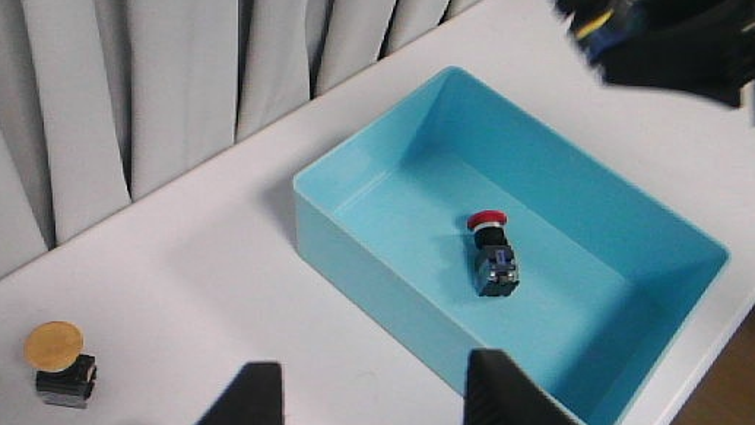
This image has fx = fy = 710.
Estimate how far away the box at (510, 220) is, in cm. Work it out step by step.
Physical span ≈ 25.2 cm
Edges: (418, 357), (565, 141)
Apparent span = √((565 − 418)² + (357 − 141)²) = 261 px
Depth = focal length × physical span ÷ apparent span = 710 × 25.2 ÷ 261 = 68.6 cm
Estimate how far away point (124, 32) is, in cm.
54.0
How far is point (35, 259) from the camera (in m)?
0.632
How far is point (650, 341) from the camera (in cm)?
65.6
